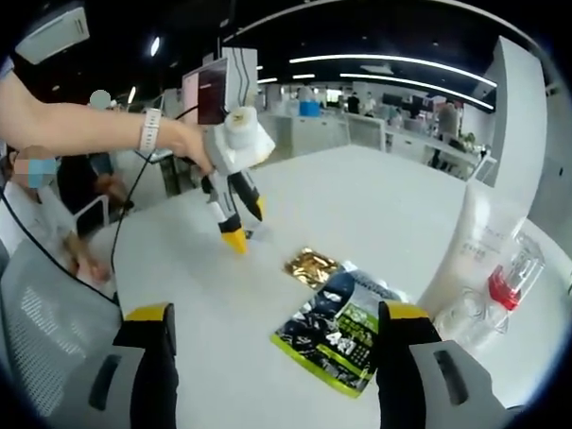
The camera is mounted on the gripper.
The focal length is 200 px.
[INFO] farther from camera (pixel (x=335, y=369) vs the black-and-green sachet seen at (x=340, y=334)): black-and-green sachet seen at (x=340, y=334)
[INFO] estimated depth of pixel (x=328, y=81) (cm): 402.2
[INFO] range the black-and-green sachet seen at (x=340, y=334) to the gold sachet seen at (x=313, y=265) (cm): 11.6
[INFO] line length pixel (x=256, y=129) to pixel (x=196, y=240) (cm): 22.6
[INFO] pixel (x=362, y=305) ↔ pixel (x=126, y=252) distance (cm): 41.1
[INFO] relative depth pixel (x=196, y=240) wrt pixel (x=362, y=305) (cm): 11.7
